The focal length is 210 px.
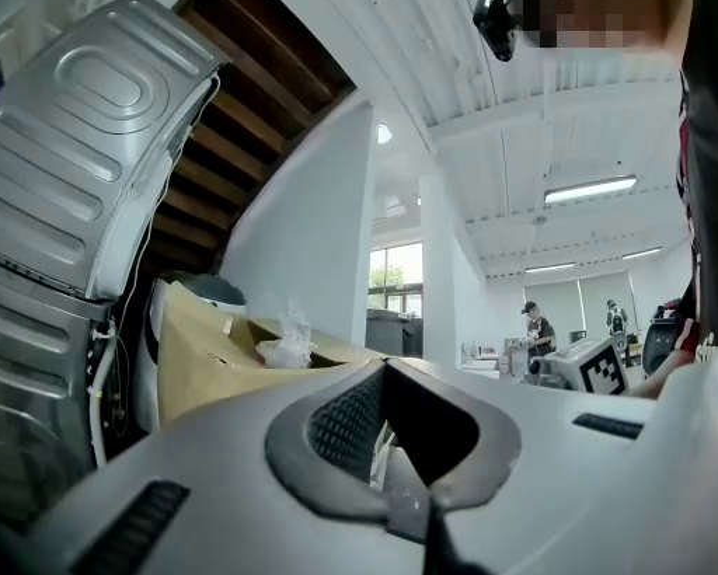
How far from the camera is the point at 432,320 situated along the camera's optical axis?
141.7 centimetres

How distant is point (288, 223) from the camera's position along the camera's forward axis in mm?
1253

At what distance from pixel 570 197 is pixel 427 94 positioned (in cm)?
173.4

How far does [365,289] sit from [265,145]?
1224mm

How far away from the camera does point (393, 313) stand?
1.257m

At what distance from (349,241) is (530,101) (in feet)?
5.650

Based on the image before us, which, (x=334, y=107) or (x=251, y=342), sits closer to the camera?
(x=251, y=342)

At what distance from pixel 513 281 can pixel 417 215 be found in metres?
3.081

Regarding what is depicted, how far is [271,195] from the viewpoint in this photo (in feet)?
5.025

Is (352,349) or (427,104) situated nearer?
(352,349)

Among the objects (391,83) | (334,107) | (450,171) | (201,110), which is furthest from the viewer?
(450,171)

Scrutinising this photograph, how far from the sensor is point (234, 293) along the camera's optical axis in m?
1.086

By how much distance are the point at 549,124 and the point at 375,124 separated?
1.313 meters

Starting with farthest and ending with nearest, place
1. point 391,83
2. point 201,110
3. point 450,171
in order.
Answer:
point 450,171
point 391,83
point 201,110

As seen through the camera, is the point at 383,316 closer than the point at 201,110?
No

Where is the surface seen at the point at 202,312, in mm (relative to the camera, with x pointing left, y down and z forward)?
(502, 89, 610)

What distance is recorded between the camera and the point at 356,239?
2.938 ft

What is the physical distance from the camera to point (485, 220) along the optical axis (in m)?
2.729

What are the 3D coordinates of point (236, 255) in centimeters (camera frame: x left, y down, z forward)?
(101.0, -23.8, 161.1)

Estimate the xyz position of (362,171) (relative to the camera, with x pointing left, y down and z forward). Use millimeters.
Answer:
(-11, -592, 985)

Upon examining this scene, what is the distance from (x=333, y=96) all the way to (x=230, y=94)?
672 mm

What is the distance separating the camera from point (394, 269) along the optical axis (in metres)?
3.151

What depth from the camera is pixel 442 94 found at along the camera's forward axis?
1.119m
